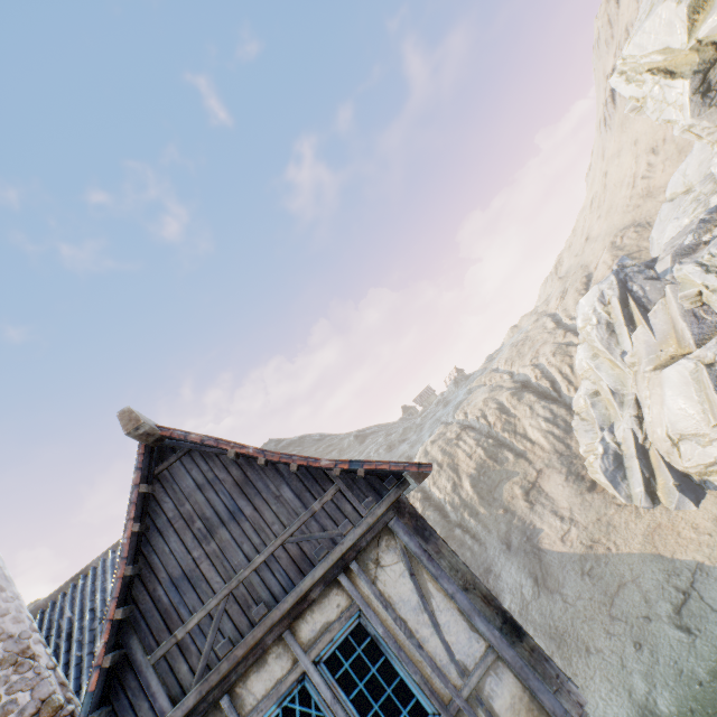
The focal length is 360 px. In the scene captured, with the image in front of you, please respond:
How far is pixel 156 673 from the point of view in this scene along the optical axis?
12.9 feet

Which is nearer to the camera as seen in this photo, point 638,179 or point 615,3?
point 638,179

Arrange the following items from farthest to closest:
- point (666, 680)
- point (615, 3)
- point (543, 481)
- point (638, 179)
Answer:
point (615, 3) > point (638, 179) > point (543, 481) > point (666, 680)

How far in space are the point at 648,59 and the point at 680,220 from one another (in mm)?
11405

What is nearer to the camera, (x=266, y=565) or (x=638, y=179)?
(x=266, y=565)

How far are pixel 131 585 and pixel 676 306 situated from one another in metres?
29.0

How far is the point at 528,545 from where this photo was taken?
84.2 ft

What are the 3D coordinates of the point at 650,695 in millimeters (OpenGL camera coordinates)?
(11639, -13426, -14297)

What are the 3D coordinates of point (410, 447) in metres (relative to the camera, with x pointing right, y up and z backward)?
(8.38, -14.33, -57.69)

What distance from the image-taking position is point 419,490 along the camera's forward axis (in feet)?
135

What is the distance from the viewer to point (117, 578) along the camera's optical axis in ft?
13.4

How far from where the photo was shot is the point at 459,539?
99.0ft

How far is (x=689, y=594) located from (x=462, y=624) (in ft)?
63.0

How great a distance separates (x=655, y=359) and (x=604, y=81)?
65.3m

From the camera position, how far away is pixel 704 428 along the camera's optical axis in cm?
1925

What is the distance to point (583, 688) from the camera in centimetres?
1641

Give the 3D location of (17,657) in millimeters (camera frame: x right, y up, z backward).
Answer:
(-3674, -3216, -3861)

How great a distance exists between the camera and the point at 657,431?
21.8m

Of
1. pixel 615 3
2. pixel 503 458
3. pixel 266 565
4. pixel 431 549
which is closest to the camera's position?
pixel 266 565

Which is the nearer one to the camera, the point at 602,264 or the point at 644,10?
the point at 644,10

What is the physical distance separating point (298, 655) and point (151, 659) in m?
1.61

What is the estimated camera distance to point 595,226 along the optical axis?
55.4m

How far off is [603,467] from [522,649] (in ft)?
84.2
